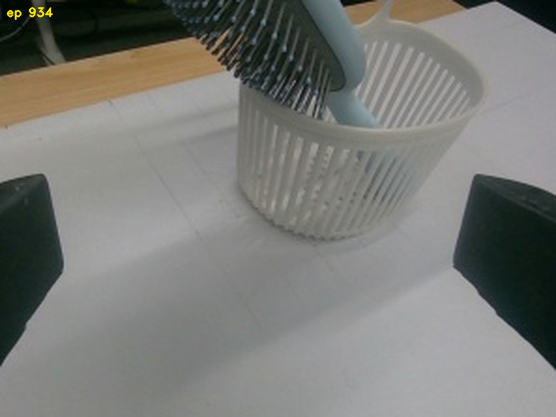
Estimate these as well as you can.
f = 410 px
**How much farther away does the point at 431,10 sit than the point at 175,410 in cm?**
39.3cm

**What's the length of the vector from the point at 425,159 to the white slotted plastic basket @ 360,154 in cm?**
4.6cm

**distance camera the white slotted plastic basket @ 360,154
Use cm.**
20.1cm

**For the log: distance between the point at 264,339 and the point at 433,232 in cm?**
14.4cm

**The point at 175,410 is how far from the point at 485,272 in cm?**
15.5cm

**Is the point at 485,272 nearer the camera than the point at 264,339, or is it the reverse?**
the point at 485,272

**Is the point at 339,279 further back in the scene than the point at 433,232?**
no

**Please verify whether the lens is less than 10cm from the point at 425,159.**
no

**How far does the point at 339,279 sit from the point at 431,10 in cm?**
48.4cm

